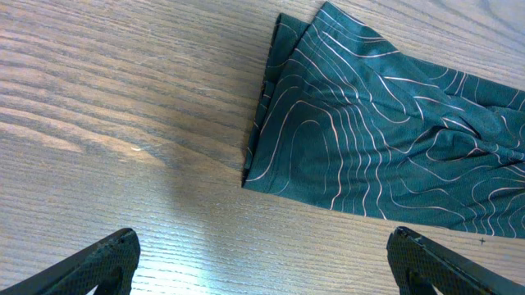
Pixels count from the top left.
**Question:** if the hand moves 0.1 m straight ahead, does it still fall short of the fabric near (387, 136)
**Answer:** yes

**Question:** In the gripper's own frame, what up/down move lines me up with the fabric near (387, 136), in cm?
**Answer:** Go 2.3 cm down.

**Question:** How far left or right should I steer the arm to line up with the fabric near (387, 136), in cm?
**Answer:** Should be 11.0 cm right.

